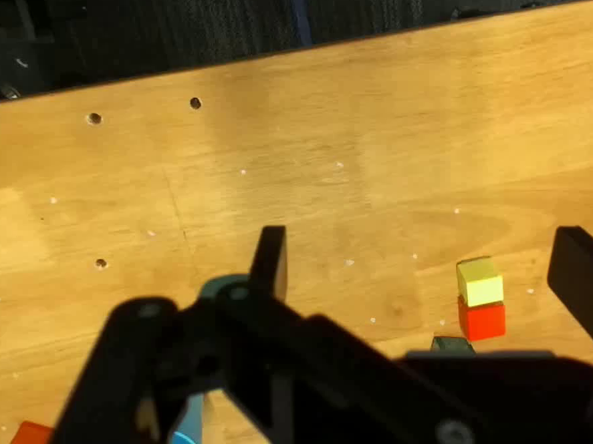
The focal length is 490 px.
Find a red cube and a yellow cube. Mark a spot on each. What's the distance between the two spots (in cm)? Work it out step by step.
Red cube: pixel (482, 322), depth ≈ 48.8 cm
Yellow cube: pixel (481, 283), depth ≈ 46.8 cm
Offset in the image plane ≈ 4.3 cm
Depth offset = 48.8 − 46.8 = 2.0 cm
Distance = √(offset in the image plane² + depth offset²) = √(4.3² + 2.0²) = 4.7 cm
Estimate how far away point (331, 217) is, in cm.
45.0
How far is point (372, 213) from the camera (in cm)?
45.4
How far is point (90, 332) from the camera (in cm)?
47.2
